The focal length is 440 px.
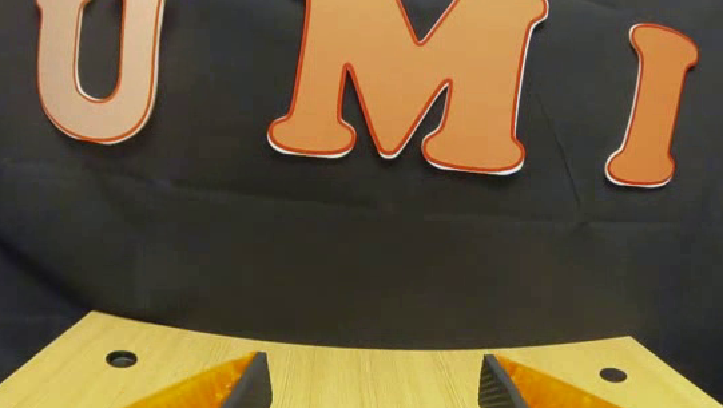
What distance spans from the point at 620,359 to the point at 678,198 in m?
0.311

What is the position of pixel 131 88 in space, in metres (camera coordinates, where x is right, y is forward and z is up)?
(-0.306, 0.488, 0.166)

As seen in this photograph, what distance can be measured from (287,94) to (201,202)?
0.214m

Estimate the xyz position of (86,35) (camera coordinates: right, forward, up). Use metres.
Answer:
(-0.386, 0.460, 0.255)

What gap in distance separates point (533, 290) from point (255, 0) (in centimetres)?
62.6

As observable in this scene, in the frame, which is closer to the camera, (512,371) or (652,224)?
(512,371)

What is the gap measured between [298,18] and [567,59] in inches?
14.19

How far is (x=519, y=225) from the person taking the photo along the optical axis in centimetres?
59.1

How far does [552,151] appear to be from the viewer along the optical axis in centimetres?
55.2

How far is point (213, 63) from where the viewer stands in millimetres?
490

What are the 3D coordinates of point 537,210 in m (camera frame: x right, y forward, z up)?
(0.255, 0.583, -0.014)

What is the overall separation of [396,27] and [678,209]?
0.530m

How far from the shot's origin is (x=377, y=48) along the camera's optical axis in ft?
1.601

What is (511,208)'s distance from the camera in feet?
1.907

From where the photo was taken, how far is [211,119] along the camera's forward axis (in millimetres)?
521

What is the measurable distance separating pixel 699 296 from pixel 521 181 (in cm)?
44.4

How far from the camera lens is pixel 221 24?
1.542 feet

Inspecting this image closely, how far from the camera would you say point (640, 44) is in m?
0.469

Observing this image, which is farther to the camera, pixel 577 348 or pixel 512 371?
pixel 577 348

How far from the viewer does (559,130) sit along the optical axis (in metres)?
0.539

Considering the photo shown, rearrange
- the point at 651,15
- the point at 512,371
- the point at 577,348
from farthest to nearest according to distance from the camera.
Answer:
the point at 577,348 → the point at 651,15 → the point at 512,371

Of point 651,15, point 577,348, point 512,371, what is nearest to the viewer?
point 512,371

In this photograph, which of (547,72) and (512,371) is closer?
(512,371)
